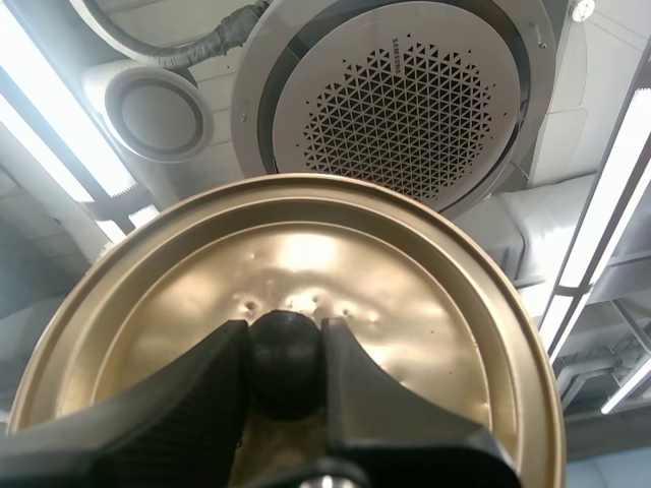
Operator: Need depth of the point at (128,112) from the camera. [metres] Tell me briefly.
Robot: Close to 1.18 meters.
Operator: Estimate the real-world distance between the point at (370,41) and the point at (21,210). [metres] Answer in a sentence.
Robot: They're about 2.13 meters apart.
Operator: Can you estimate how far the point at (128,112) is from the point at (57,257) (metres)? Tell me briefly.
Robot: Somewhere around 1.68 meters.
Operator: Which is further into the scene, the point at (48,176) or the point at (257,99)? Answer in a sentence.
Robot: The point at (48,176) is farther.
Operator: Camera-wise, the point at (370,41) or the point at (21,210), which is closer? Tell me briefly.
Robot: Should be the point at (370,41).
